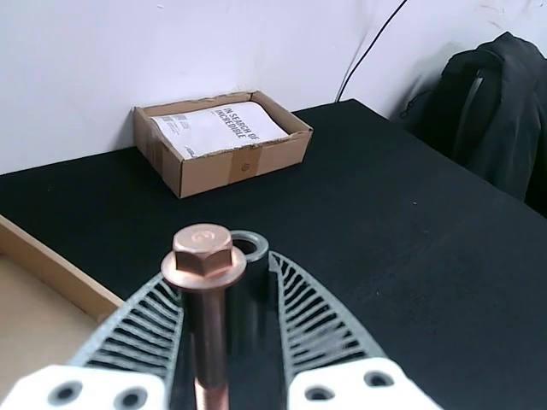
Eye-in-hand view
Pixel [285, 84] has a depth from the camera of 62.0 centimetres.
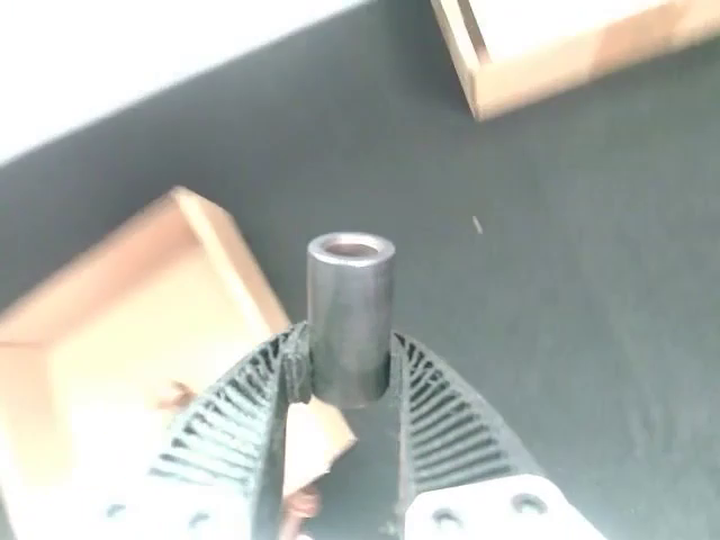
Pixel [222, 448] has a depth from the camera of 9.1 centimetres.
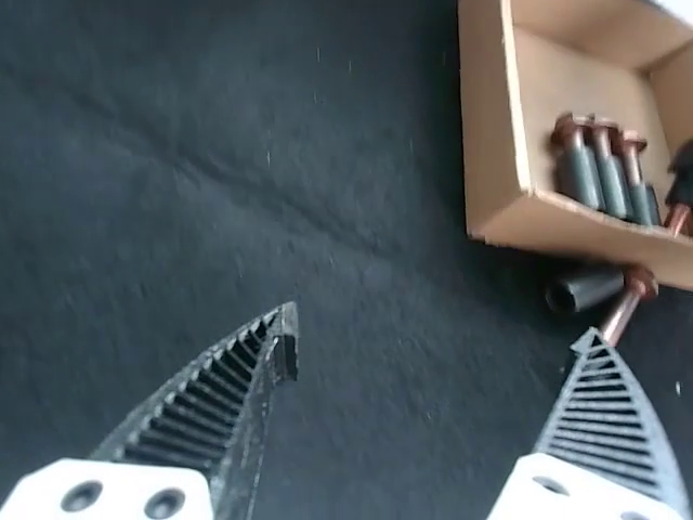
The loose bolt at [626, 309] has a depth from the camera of 21.0 centimetres.
